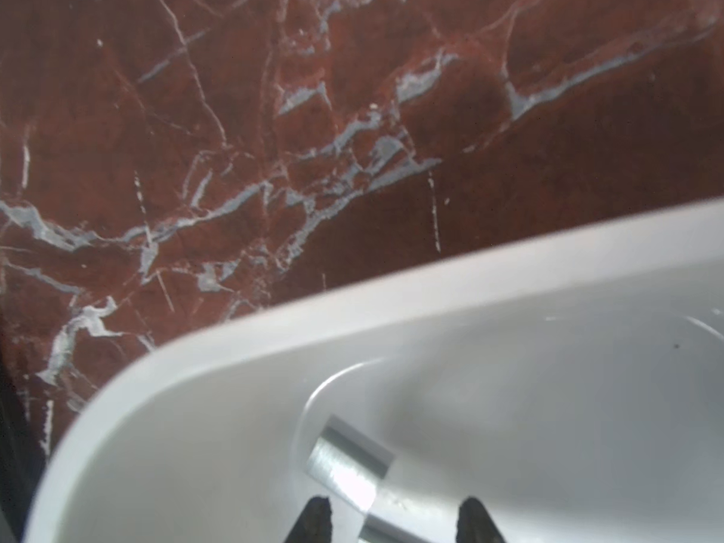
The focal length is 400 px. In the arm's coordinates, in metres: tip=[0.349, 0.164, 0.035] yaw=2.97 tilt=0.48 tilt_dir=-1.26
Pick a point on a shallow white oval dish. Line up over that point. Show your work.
Shallow white oval dish: pixel (691, 385)
Spot straight below the gripper: (401, 469)
Error right in the image ≈ 0.073 m
Error up in the image ≈ 0.027 m
Image right, in the arm's axes = (cos(yaw), sin(yaw)) = (cos(2.97), sin(2.97)) = (-0.985, 0.171)
Image up, in the arm's axes = (-sin(yaw), cos(yaw)) = (-0.171, -0.985)
Move = error right × image right + error up × image up = 0.073 × (-0.985, 0.171) + 0.027 × (-0.171, -0.985) = (-0.077, -0.014) m
Target = tip + move = (0.349, 0.164) + (-0.077, -0.014) = (0.272, 0.150) m
Distance to move = √((-0.077)² + (-0.014)²) = 0.078 m
Lined up before the move (within 0.02 m)? 0.078 ≥ 0.02, so no
